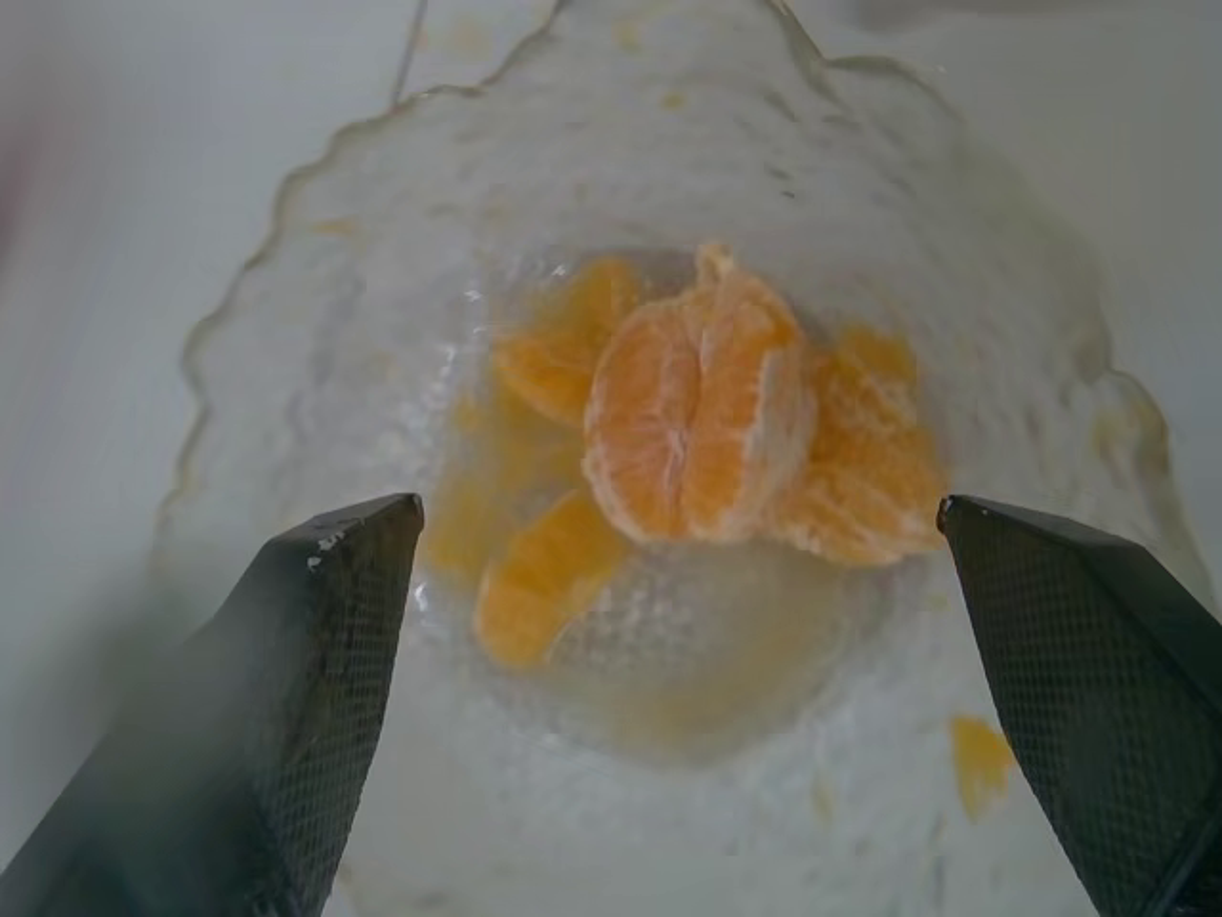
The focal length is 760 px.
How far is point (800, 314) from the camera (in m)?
0.174
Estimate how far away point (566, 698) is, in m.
0.178
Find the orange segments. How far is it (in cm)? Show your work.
Position in the image: (709, 426)
Edges: (626, 534), (776, 292)
Apparent size = √((776 − 626)² + (534 − 292)²) = 285 px
Real size ≈ 5.8 cm
Depth = focal length × real size ÷ apparent size = 760 × 5.8 ÷ 285 = 15.5 cm
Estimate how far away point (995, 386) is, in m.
0.160
